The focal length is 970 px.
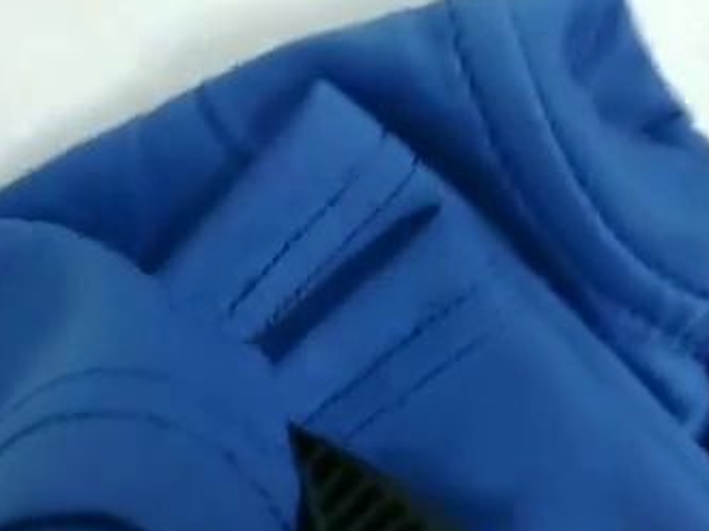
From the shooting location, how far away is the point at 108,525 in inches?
3.87

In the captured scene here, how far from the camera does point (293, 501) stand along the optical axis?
0.384ft

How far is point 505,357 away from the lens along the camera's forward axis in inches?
5.46

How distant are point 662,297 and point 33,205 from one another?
0.10 m

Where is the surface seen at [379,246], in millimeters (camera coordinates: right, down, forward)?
(4, -3, 140)

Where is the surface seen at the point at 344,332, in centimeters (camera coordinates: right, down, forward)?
(-0.1, 1.0, 13.9)

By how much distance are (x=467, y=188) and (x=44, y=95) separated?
0.07 m

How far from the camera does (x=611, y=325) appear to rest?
0.15 meters

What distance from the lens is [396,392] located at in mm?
138

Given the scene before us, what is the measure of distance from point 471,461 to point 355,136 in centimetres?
4.9

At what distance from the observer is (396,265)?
0.14 meters

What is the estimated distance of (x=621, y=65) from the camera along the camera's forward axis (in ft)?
0.50

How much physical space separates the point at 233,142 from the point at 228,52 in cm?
2.4

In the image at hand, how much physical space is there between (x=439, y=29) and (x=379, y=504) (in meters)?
0.07

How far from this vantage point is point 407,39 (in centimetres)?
14.2

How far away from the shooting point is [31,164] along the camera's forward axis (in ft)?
0.54

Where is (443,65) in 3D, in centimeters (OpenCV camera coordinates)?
(1.3, -2.9, 14.1)

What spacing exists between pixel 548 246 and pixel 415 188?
0.02 metres
